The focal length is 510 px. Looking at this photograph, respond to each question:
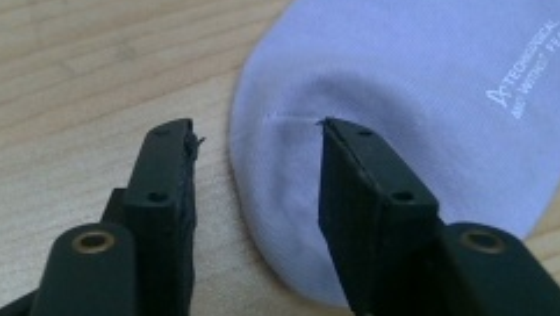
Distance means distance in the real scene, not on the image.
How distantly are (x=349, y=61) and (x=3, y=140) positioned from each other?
9.0 cm

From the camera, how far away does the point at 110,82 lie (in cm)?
12.6

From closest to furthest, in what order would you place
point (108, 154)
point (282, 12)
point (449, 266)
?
point (449, 266) < point (108, 154) < point (282, 12)

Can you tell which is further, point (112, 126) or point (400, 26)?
point (400, 26)

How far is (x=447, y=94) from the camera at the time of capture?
0.457 feet

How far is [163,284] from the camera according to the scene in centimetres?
7.5

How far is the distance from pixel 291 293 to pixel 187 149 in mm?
46

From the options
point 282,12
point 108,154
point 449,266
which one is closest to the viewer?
point 449,266

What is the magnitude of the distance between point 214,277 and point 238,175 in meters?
0.02

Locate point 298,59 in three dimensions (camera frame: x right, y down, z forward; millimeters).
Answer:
(4, -26, 133)

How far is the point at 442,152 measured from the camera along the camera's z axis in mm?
129

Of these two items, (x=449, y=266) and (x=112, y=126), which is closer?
(x=449, y=266)

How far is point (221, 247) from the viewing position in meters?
0.12

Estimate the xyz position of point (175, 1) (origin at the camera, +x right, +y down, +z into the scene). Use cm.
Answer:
(-3.0, -4.4, 13.8)

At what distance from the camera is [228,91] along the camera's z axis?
132 mm

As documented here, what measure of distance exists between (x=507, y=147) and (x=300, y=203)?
2.28 inches

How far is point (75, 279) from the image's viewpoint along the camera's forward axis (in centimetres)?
6.0

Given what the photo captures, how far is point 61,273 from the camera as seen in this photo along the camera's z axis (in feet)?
0.20

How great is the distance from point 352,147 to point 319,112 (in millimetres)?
32

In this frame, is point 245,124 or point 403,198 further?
point 245,124

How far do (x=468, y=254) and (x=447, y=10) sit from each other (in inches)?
4.06

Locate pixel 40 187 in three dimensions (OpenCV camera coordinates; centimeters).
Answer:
(-5.7, 0.7, 11.4)

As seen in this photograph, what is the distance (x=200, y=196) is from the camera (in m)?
0.12
